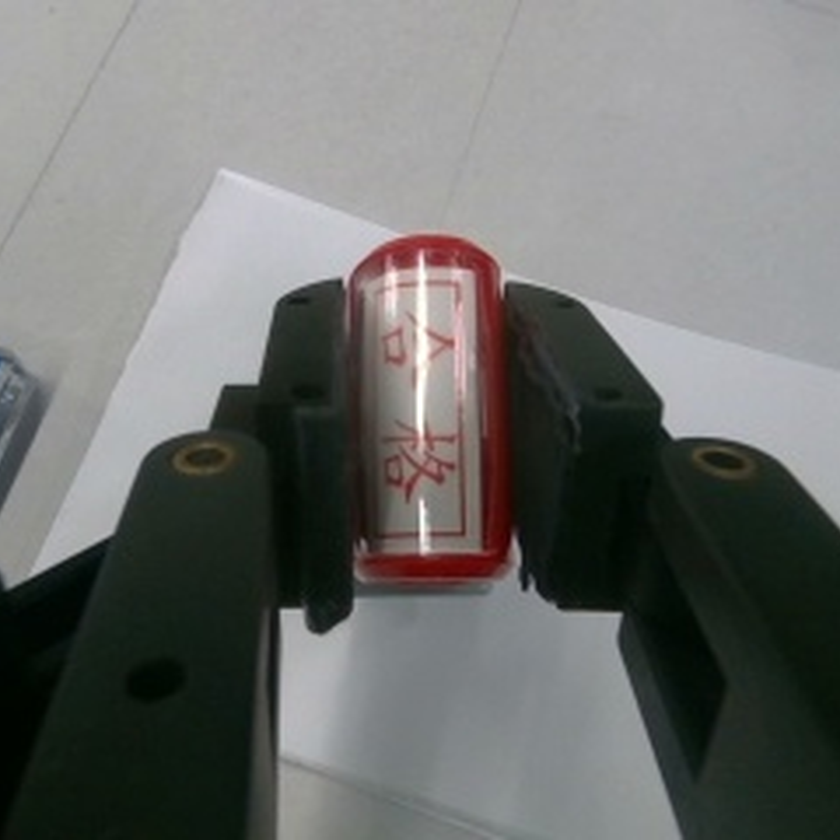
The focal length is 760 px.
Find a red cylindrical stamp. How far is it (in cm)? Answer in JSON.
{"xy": [425, 285], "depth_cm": 10.5}
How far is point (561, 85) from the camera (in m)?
0.188
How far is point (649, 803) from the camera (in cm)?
13.9
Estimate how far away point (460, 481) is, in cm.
10.1
